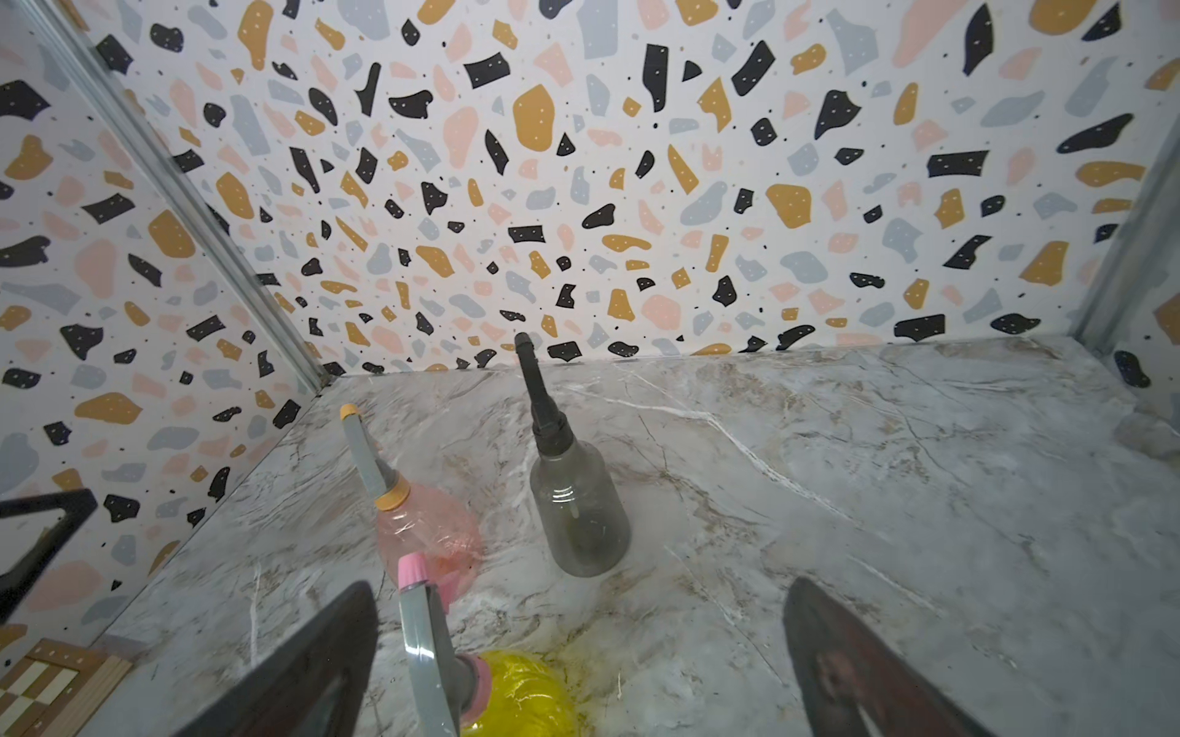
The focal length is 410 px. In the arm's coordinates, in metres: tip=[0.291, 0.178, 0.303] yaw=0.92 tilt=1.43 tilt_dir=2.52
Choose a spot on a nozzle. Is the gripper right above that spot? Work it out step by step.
Nozzle: at (550, 428)
Spot straight below the gripper: below the picture
Gap right in the picture ≈ -0.054 m
Gap up in the picture ≈ 0.189 m
Picture right, in the arm's axes = (cos(yaw), sin(yaw)) = (cos(0.92), sin(0.92)) = (0.606, 0.796)
Picture up, in the arm's axes = (-sin(yaw), cos(yaw)) = (-0.796, 0.606)
Move = gap right * picture right + gap up * picture up = -0.054 * (0.606, 0.796) + 0.189 * (-0.796, 0.606) = (-0.183, 0.072) m
Target = tip + move = (0.291, 0.178) + (-0.183, 0.072) = (0.108, 0.250) m
Distance to move = sqrt((-0.183)^2 + 0.072^2) = 0.197 m
Lined up (within 0.02 m)? 0.197 >= 0.02, so no
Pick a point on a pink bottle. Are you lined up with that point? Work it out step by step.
Pink bottle: at (428, 523)
Spot straight below the gripper: below the picture
Gap right in the picture ≈ -0.193 m
Gap up in the picture ≈ 0.185 m
Picture right, in the arm's axes = (cos(yaw), sin(yaw)) = (cos(0.92), sin(0.92)) = (0.606, 0.796)
Picture up, in the arm's axes = (-sin(yaw), cos(yaw)) = (-0.796, 0.606)
Move = gap right * picture right + gap up * picture up = -0.193 * (0.606, 0.796) + 0.185 * (-0.796, 0.606) = (-0.264, -0.042) m
Target = tip + move = (0.291, 0.178) + (-0.264, -0.042) = (0.027, 0.136) m
Distance to move = sqrt((-0.264)^2 + (-0.042)^2) = 0.267 m
Lined up (within 0.02 m)? 0.267 >= 0.02, so no
